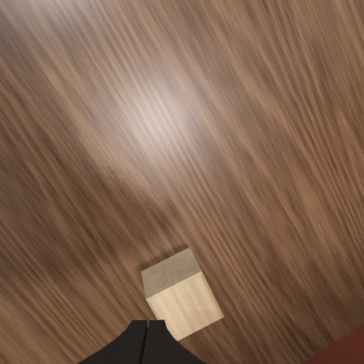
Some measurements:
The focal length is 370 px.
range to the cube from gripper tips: 5cm
